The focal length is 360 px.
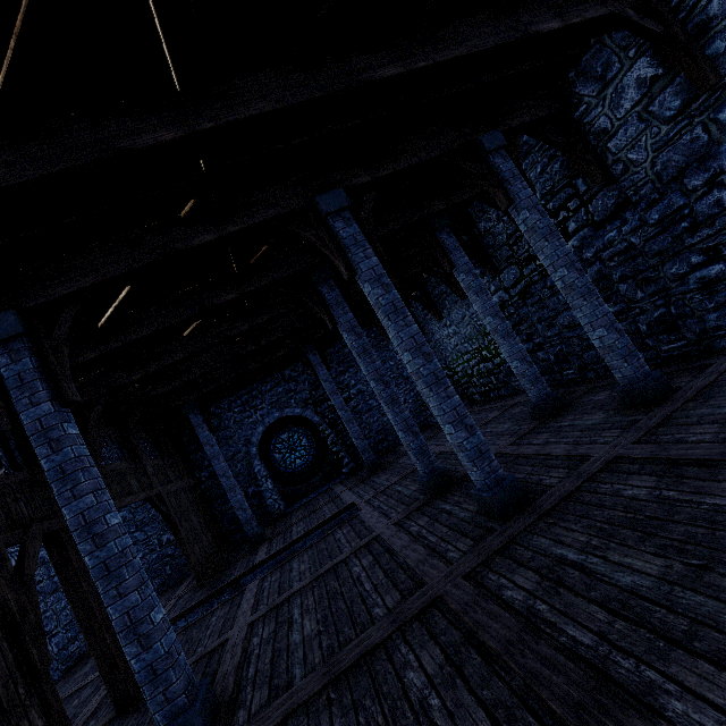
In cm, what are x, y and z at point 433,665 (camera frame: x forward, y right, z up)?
(323, 63, -269)

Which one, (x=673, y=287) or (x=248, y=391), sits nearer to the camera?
(x=673, y=287)

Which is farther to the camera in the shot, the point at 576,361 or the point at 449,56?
the point at 576,361

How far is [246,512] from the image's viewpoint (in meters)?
12.2

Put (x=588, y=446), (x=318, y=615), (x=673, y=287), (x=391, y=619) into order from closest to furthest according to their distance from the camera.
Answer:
1. (x=391, y=619)
2. (x=318, y=615)
3. (x=588, y=446)
4. (x=673, y=287)

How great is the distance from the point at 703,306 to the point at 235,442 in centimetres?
1505

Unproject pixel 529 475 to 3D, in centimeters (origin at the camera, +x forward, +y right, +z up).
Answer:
(589, 270, -183)

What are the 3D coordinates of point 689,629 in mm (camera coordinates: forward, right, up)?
(2365, 2125, -1733)

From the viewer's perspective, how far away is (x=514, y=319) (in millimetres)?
11695

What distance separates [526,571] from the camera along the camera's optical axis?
374cm

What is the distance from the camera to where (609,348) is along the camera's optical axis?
20.3 ft

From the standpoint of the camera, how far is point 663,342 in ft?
24.0

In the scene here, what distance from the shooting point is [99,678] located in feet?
25.9

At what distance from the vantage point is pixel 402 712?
9.64 ft

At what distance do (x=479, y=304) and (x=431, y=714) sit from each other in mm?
7573

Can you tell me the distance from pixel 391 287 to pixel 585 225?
5719mm

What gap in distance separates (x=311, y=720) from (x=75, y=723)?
19.6 ft

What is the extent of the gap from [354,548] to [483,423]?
5918mm

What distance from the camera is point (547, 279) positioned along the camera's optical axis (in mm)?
9672

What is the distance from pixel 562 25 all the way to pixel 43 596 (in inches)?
687

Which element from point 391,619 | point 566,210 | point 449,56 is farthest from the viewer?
point 566,210

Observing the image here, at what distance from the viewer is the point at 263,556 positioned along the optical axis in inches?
402

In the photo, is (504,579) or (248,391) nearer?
(504,579)
